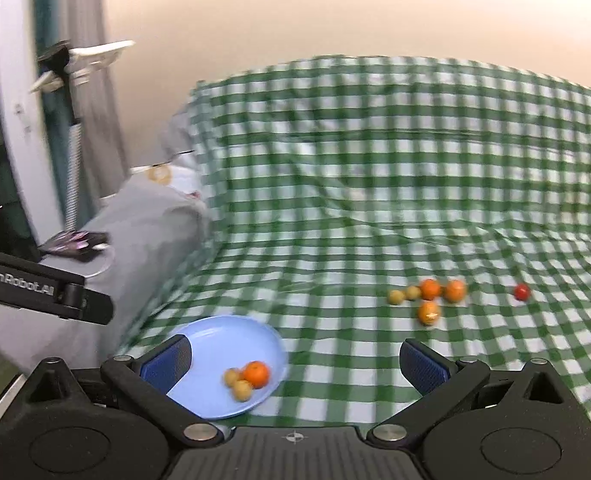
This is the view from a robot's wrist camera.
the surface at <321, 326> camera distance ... 0.50 meters.
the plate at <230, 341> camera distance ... 0.47 meters.
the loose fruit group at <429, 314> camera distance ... 0.46 meters.
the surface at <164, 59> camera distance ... 0.91 meters.
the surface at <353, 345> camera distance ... 0.46 meters.
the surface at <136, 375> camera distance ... 0.07 meters.
